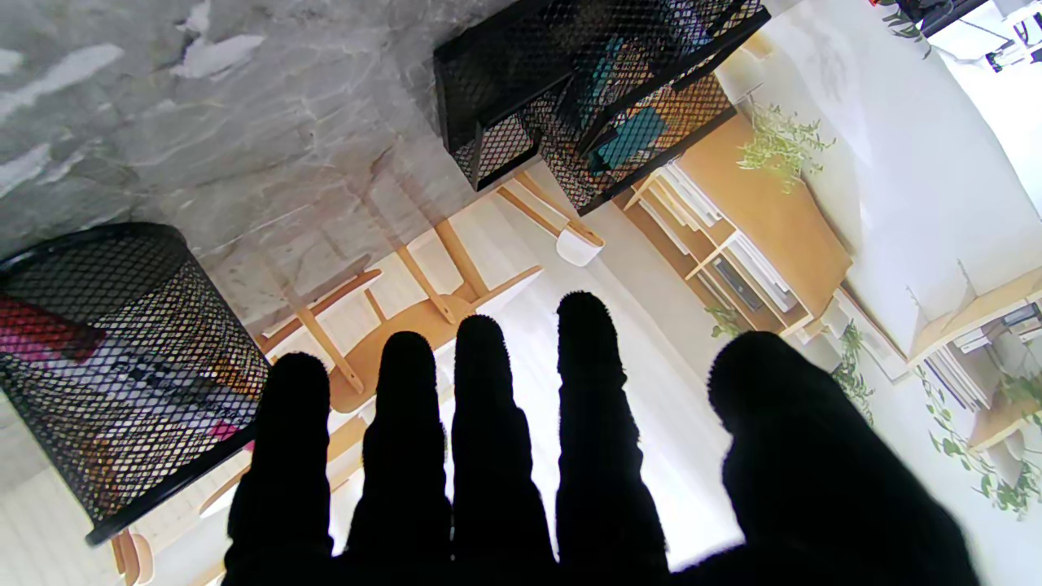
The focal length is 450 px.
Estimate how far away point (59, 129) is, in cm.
11.9
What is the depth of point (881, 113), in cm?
65.3
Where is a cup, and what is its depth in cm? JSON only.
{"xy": [105, 367], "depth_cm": 16.4}
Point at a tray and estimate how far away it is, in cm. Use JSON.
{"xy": [585, 89], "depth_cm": 21.7}
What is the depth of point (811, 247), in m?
0.584
